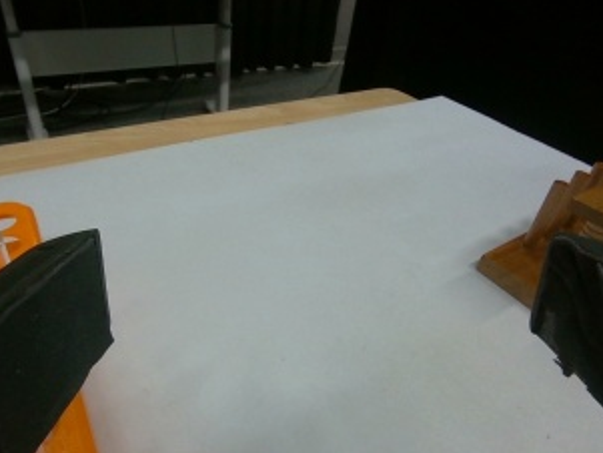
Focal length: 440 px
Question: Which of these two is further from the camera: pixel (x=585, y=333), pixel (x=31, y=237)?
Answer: My answer is pixel (x=31, y=237).

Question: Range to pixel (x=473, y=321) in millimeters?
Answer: It's roughly 295mm from the lens.

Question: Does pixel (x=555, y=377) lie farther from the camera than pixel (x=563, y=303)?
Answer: Yep.

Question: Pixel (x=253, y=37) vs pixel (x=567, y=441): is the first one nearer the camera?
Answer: Nope.

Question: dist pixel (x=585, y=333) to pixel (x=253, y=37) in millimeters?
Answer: Approximately 2450mm.

